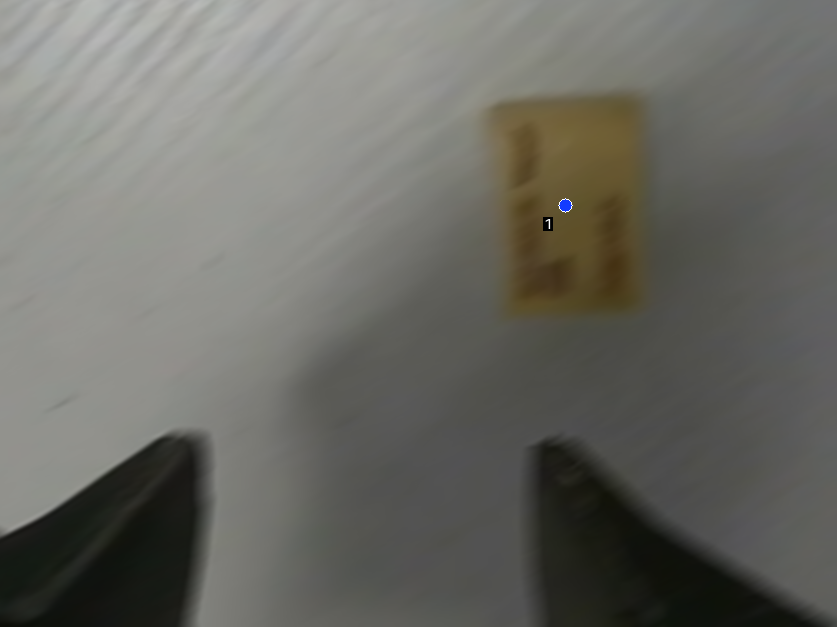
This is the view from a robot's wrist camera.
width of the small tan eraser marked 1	22 mm
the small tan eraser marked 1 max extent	34 mm
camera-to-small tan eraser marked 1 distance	162 mm
